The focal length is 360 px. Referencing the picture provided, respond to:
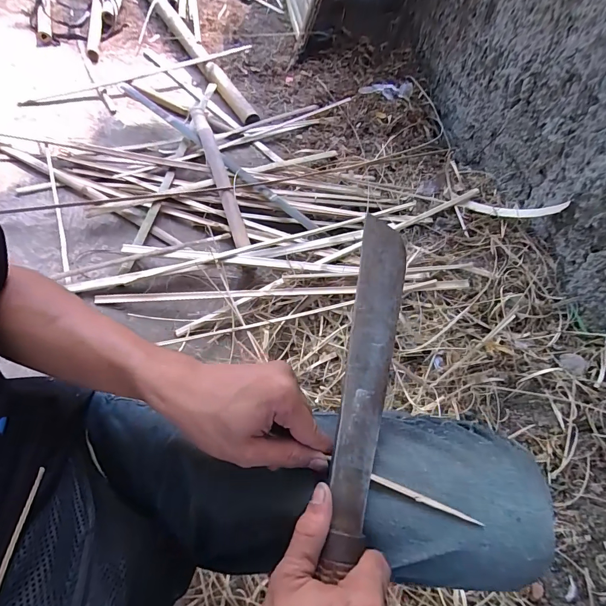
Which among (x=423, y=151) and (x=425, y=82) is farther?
(x=425, y=82)

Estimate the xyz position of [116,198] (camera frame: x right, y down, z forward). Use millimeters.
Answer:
(-521, -292, 1008)

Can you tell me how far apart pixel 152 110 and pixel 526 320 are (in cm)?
133.8

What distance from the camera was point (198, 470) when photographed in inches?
12.62

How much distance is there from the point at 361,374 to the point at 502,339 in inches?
28.08

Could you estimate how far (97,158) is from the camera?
42.76 inches

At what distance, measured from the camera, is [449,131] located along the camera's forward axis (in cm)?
137.5

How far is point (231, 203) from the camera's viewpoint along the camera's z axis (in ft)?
3.393

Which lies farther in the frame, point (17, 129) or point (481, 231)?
point (17, 129)

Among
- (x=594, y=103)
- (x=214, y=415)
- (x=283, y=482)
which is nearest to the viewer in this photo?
(x=214, y=415)

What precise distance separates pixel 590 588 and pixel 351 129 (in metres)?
1.346

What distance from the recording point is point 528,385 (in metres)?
0.798

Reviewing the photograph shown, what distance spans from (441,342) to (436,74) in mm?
1156

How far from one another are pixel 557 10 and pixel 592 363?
861 mm

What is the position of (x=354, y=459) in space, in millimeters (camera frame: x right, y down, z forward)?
(39, 119, 274)

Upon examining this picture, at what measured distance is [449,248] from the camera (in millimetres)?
976

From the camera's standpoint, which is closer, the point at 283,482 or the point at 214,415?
the point at 214,415

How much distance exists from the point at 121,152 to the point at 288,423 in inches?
45.25

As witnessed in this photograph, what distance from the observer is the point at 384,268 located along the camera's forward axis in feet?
1.107

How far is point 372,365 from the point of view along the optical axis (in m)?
0.303

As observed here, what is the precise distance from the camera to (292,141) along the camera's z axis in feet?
4.237

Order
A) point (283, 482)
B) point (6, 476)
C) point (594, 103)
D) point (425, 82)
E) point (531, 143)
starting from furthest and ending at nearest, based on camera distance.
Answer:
1. point (425, 82)
2. point (531, 143)
3. point (594, 103)
4. point (6, 476)
5. point (283, 482)

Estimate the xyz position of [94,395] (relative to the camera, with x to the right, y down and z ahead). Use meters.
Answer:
(-0.236, 0.105, 0.408)
